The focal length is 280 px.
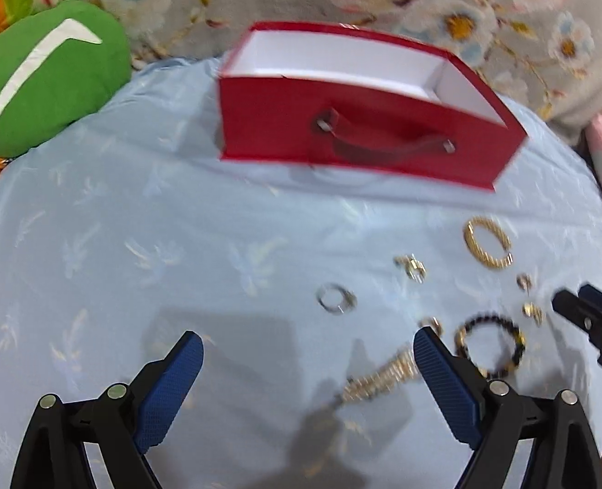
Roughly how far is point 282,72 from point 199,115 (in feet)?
0.554

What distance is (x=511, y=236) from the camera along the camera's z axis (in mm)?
245

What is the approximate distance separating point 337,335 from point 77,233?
9.19 inches

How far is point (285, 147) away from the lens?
0.862 ft

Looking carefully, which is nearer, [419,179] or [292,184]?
[292,184]

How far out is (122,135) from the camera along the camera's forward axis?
0.941 feet

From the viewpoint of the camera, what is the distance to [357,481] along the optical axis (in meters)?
0.112

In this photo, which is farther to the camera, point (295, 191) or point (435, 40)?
point (435, 40)

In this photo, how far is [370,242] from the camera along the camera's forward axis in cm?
21.6

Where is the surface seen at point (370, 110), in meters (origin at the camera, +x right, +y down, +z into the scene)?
(0.060, -0.118, 0.224)

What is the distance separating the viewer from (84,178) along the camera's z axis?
238 mm

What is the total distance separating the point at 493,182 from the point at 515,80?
426 mm

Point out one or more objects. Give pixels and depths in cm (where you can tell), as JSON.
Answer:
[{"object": "red cardboard box", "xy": [352, 123], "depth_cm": 23.6}, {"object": "pearl bracelet", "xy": [380, 378]}, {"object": "light-blue cloth", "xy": [123, 238], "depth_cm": 19.7}]

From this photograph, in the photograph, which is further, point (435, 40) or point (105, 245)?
point (435, 40)

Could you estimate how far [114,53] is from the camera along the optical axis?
0.343m

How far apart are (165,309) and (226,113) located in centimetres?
17.3

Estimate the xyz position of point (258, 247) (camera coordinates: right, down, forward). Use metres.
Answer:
(-0.031, 0.002, 0.204)

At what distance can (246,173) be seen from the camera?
0.256 m
